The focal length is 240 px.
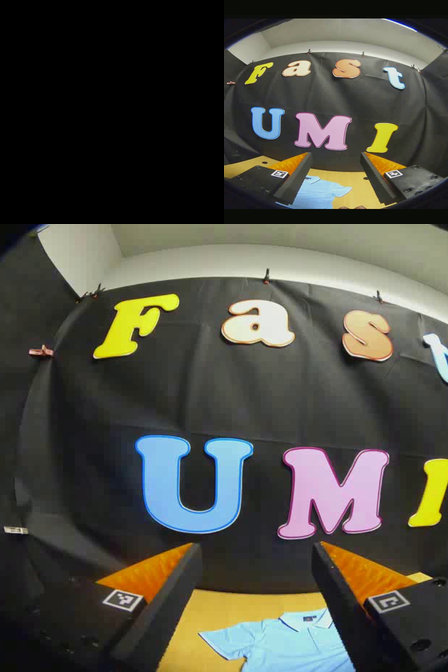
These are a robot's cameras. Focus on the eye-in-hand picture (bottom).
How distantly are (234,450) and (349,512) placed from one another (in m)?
0.402

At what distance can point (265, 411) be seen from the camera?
62.1cm

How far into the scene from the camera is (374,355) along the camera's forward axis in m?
0.607

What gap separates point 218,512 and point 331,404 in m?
0.475

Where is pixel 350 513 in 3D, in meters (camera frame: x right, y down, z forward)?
(0.369, 0.228, 0.584)

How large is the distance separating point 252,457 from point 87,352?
76.3 centimetres

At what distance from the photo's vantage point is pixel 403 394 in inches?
22.23

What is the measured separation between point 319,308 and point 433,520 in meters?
1.027

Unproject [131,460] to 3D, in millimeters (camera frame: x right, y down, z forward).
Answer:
(-273, 42, 639)

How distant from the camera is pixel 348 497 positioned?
582 mm

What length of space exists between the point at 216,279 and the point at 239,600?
140.5 centimetres

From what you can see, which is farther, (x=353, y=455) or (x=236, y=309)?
(x=236, y=309)

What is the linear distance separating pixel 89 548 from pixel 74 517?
0.135 metres

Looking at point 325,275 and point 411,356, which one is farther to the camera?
point 325,275

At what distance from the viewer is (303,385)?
620mm

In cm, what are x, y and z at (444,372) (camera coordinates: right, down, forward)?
(84.3, -33.4, 53.3)

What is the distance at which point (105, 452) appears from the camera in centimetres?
64.9

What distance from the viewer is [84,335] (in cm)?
72.9

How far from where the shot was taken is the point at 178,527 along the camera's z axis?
0.626 m

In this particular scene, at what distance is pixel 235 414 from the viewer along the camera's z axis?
62.6cm
